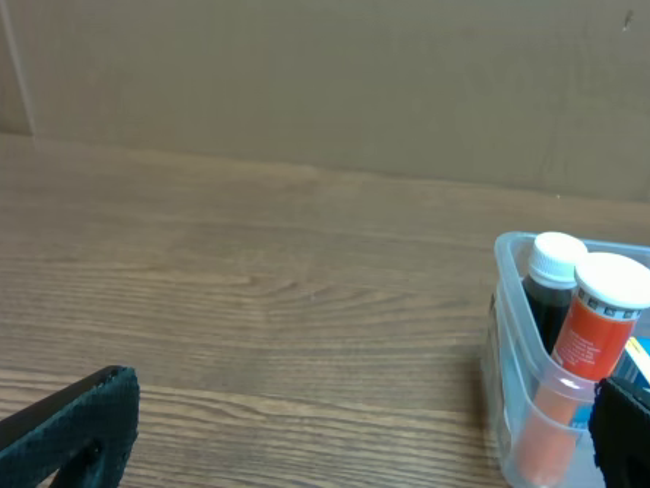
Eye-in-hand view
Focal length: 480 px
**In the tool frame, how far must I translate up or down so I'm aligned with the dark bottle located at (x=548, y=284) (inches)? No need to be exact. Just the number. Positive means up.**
-3

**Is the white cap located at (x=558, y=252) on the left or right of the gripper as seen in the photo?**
right

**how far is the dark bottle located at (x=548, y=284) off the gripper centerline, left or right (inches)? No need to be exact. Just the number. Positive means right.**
+4

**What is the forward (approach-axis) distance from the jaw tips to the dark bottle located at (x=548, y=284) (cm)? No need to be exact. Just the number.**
15

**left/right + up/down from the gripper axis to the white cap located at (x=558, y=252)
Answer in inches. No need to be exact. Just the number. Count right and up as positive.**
+4, -2

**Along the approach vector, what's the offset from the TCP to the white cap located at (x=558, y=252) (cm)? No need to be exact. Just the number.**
16

